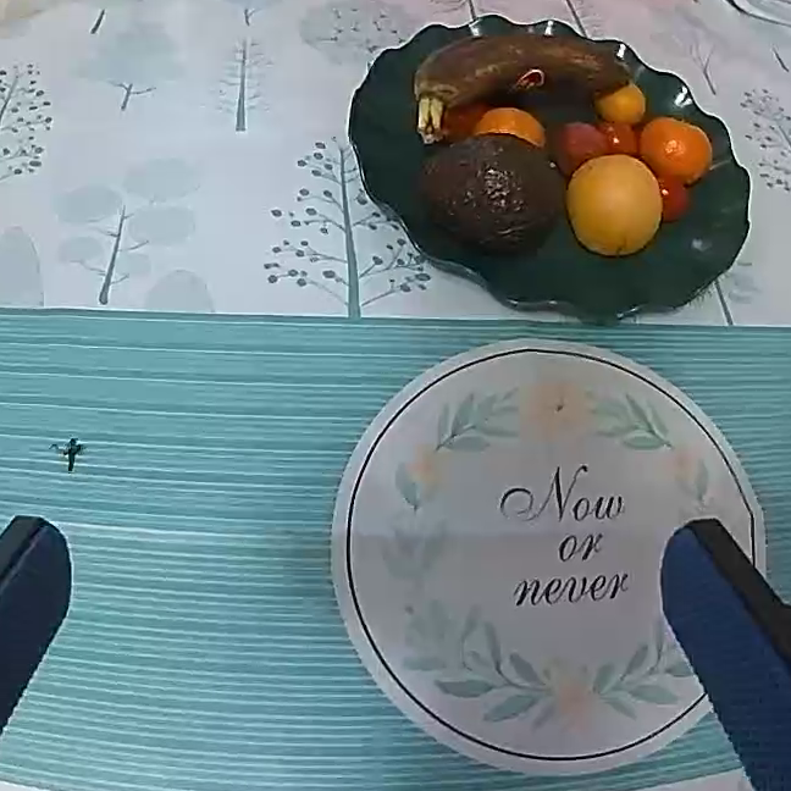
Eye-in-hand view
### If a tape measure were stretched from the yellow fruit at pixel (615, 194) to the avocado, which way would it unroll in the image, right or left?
left

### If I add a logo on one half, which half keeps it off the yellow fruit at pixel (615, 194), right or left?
left

